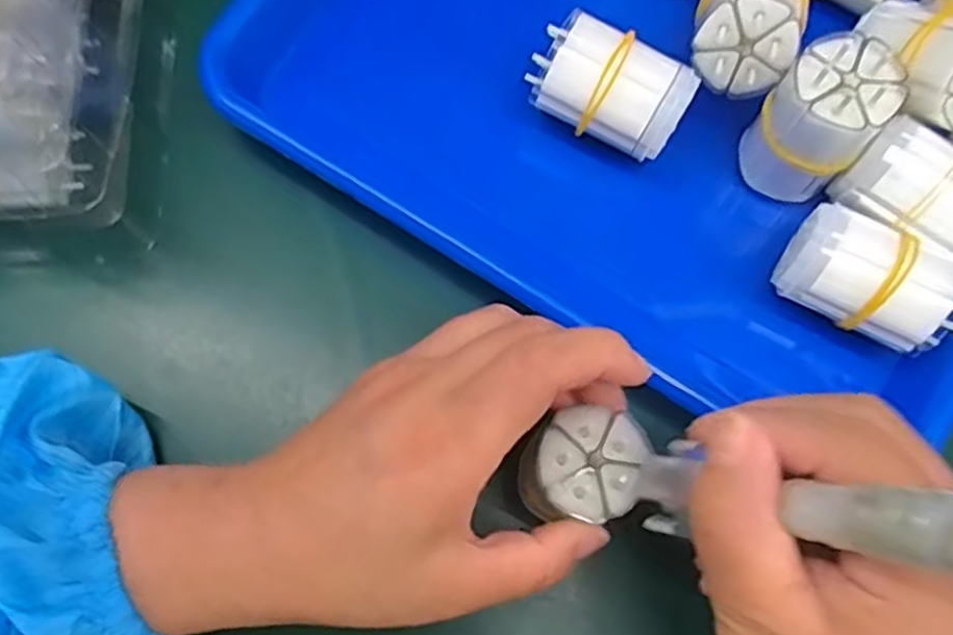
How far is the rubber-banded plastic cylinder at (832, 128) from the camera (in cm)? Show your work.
Edge pixels: (882, 44), (754, 192)
Real size ≈ 7.6 cm
Size in the image = √((882 − 754)² + (192 − 44)²) = 196 px
Focal length ≈ 750 px
Depth = focal length × real size / size in the image = 750 × 7.6 / 196 = 29.1 cm
